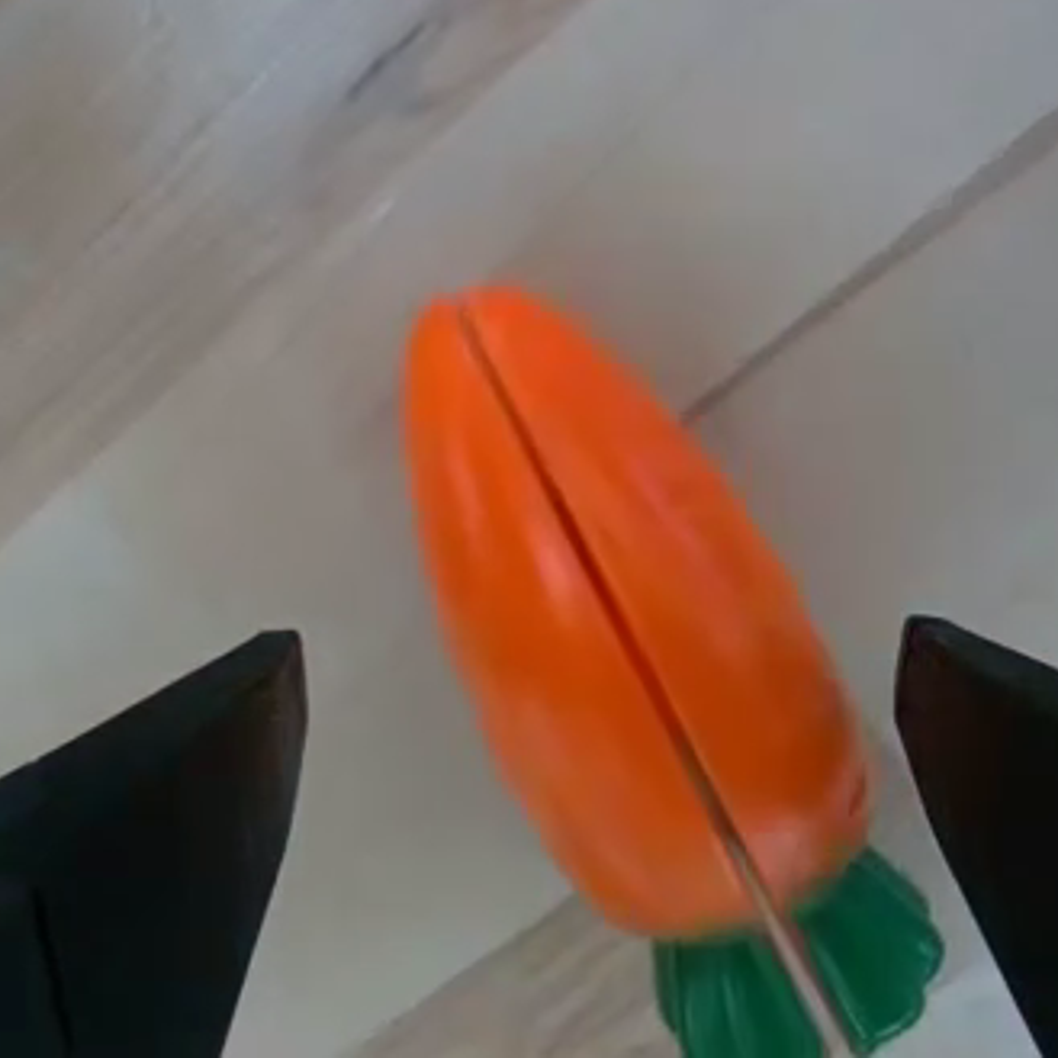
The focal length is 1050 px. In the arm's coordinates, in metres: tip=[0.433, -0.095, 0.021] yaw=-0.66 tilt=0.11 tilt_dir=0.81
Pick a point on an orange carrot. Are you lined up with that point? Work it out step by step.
Orange carrot: pixel (619, 641)
Where the gripper would land: (596, 672)
Error right in the picture ≈ 0.001 m
Error up in the picture ≈ 0.007 m
Picture right, in the arm's axes = (cos(yaw), sin(yaw)) = (cos(-0.66), sin(-0.66)) = (0.790, -0.613)
Picture up, in the arm's axes = (-sin(yaw), cos(yaw)) = (0.613, 0.790)
Move = error right × picture right + error up × picture up = 0.001 × (0.790, -0.613) + 0.007 × (0.613, 0.790) = (0.005, 0.005) m
Target = tip + move = (0.433, -0.095) + (0.005, 0.005) = (0.438, -0.090) m
Length of the move = √(0.005² + 0.005²) = 0.007 m
Lined up (within 0.02 m)? 0.007 < 0.02, so yes
